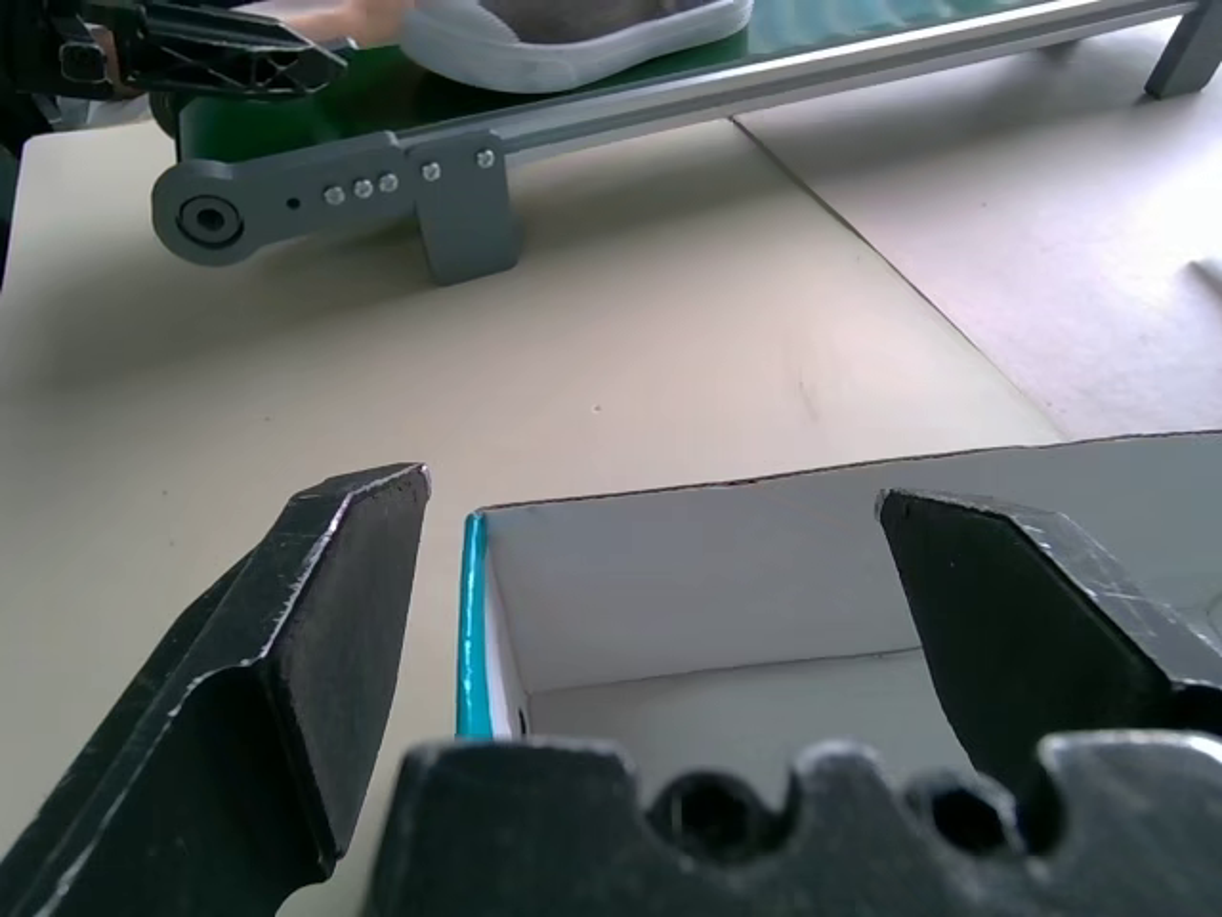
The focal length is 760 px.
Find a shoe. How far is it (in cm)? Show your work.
Position in the image: (506, 46)
Edge pixels: (401, 46), (694, 46)
Apparent span = 694 - 401 = 293 px
Real span ≈ 12.0 cm
Distance from the camera = focal length · real span / apparent span = 760 · 12.0 / 293 = 31.1 cm
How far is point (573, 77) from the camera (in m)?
0.30
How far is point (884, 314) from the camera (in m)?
0.32
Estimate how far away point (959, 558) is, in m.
0.09
